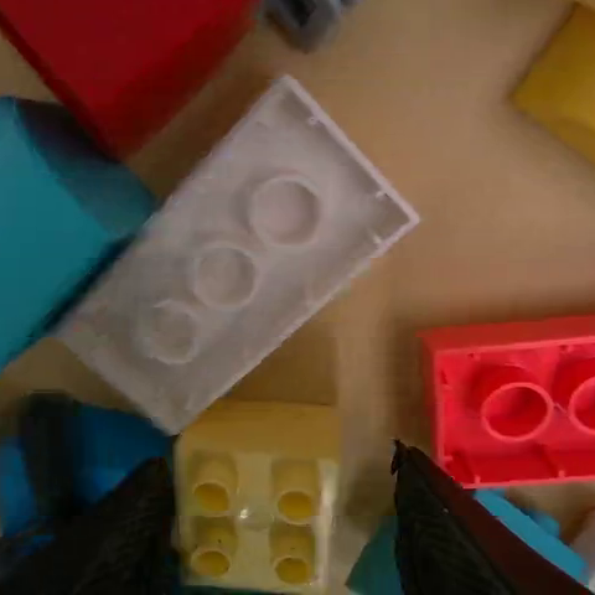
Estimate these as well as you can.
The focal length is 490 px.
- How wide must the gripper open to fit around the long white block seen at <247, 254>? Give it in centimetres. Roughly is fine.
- 3 centimetres
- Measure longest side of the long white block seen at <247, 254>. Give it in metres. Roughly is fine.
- 0.06 metres
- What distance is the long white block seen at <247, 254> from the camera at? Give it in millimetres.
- 86 millimetres
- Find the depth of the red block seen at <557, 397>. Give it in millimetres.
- 93 millimetres
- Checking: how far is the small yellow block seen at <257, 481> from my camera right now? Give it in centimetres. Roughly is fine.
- 9 centimetres
